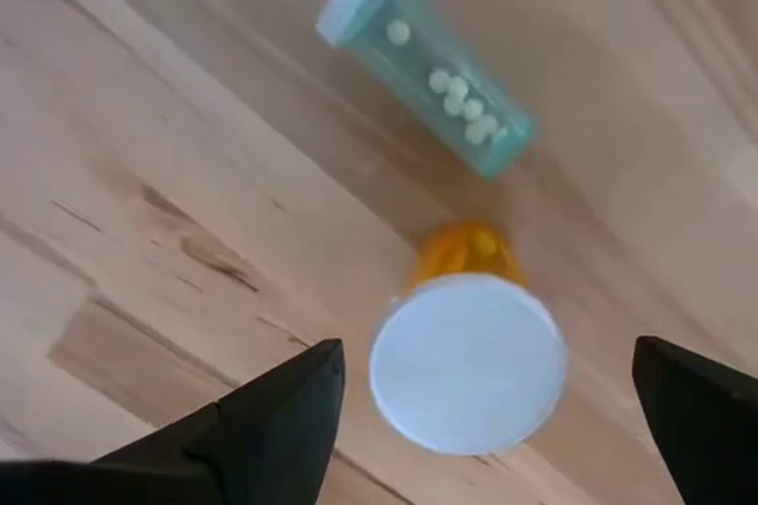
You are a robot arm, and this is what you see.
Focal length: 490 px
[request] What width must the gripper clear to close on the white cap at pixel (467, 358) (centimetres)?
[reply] 4.3
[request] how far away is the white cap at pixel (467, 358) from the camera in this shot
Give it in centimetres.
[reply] 11.0
